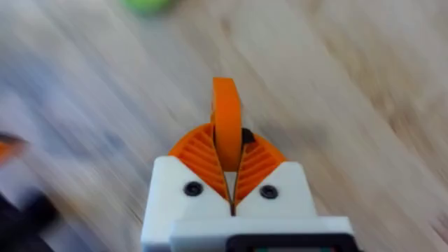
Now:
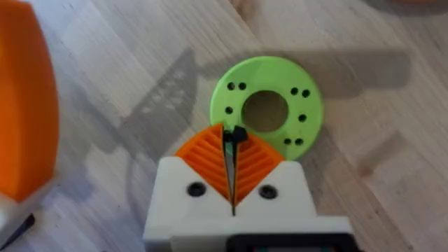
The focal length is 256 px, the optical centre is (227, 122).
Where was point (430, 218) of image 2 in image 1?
[270, 60]
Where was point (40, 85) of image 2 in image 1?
moved
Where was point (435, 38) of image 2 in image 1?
out of view
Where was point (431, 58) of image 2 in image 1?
out of view
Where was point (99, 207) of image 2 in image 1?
[38, 75]
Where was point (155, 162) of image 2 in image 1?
[84, 35]
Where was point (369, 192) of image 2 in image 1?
[231, 46]
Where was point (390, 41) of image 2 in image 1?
out of view
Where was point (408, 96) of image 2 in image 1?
out of view
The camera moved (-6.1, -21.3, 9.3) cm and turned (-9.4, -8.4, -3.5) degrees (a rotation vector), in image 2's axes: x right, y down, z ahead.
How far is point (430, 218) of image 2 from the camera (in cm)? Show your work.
Same point in image 1: (270, 60)
Lens distortion: small
With the camera's turn undone = (270, 60) rotated by (9.4, 8.4, 3.5) degrees = (319, 14)
Disparity in y = 14 − 218 = -204 px
Pixels from centre = 14 − 122 = -108 px
Depth = (focal length × move down − pixels from centre × move ahead) ÷ disparity = (256 × (-21.3) − (-108) × 9.3) ÷ (-204) = (-5452.8 − (-1004.4)) ÷ (-204) = -4448.4 ÷ (-204) = 21.8 cm
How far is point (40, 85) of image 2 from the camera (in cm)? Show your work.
Same point in image 1: it moved, so can't triangulate
Depth ≈ 7.0 cm
